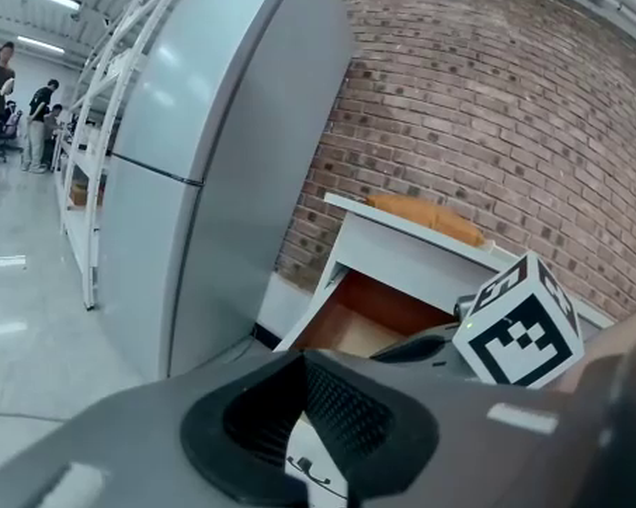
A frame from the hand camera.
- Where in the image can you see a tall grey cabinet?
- (208,146)
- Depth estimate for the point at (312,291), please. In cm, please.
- 95 cm.
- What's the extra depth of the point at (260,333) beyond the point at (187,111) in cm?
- 66 cm.
